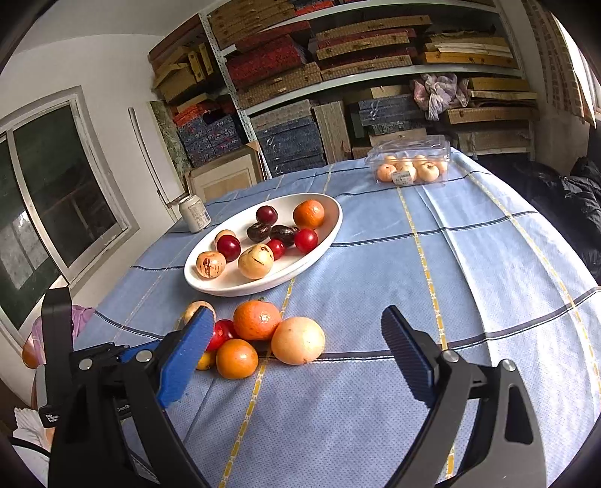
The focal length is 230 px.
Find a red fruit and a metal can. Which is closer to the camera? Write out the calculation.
Red fruit: pixel (305, 239), depth ≈ 29.5 cm
Metal can: pixel (192, 210), depth ≈ 53.0 cm
Comparison: 29.5 < 53.0
Closer: red fruit
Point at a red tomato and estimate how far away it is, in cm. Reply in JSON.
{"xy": [224, 327], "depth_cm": 20.8}
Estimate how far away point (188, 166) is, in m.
1.640
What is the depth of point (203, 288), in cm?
26.4
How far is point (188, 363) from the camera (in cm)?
7.9
